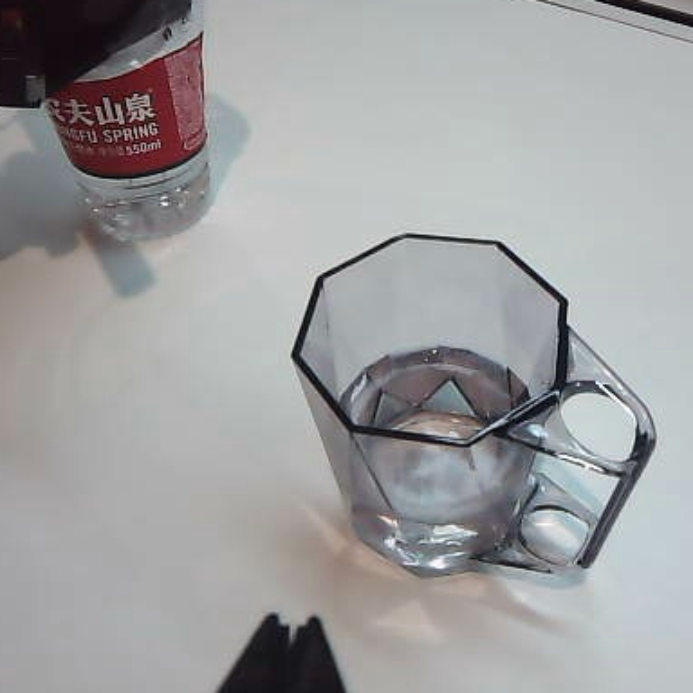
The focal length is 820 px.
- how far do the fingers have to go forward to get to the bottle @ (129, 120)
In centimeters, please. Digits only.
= 28.0
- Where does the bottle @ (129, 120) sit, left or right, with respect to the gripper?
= left
